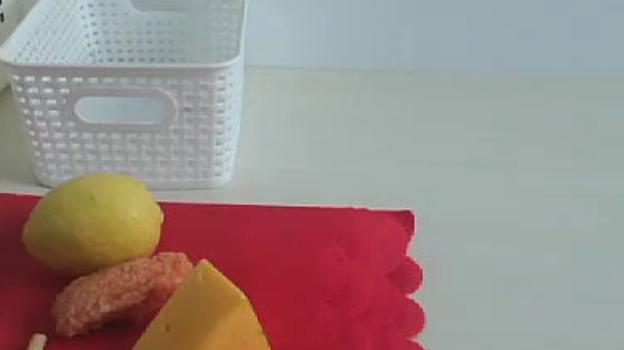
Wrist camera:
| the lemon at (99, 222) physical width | 0.05 meters |
